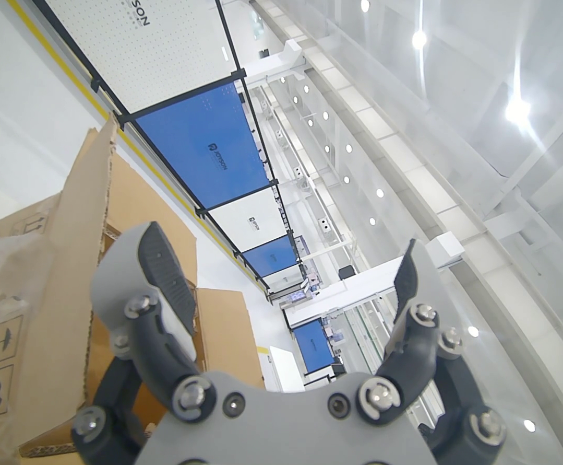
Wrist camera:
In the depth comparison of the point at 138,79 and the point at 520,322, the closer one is the point at 138,79.
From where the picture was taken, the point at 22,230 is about 0.23 meters away.
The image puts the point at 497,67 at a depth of 3.38 meters.
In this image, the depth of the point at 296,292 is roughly 6.72 meters.
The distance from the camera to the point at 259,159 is 3.08 meters.
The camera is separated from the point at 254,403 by 0.06 meters.
